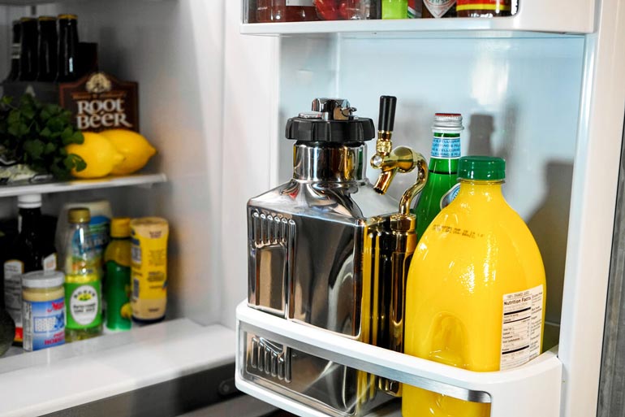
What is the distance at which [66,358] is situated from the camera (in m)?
1.21

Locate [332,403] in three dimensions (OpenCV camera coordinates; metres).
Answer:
(0.02, 0.24, 0.85)

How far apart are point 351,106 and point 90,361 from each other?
62 centimetres

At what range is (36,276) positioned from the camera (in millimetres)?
1290

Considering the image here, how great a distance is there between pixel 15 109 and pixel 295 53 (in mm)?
607

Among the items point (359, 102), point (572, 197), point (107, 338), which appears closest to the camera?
point (572, 197)

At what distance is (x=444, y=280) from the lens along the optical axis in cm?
75

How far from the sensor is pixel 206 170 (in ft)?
4.57

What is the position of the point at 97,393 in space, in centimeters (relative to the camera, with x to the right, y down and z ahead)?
(-33, 29, 108)

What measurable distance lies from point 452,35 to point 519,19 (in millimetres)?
167

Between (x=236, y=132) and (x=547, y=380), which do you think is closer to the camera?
(x=547, y=380)

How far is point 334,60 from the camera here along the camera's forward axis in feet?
3.62

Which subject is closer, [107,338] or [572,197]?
[572,197]

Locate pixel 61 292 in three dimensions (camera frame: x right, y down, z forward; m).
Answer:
(-0.47, 0.16, 1.30)

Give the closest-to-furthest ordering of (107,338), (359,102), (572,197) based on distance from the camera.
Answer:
(572,197), (359,102), (107,338)

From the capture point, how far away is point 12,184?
1.29 metres

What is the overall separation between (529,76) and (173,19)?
32.0 inches

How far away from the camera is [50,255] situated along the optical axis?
1360 millimetres

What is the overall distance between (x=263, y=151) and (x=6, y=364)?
0.58 m

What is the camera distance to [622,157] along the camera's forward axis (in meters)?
0.79

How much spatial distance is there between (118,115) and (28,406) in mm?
700

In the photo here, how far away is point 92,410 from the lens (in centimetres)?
107

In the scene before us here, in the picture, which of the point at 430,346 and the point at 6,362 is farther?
the point at 6,362
